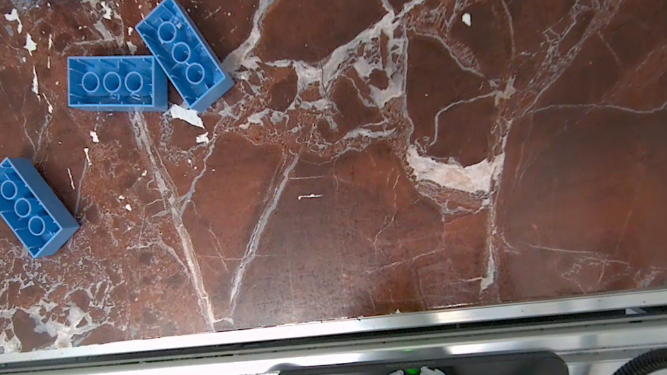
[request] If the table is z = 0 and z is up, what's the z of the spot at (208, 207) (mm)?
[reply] Its height is 0 mm.
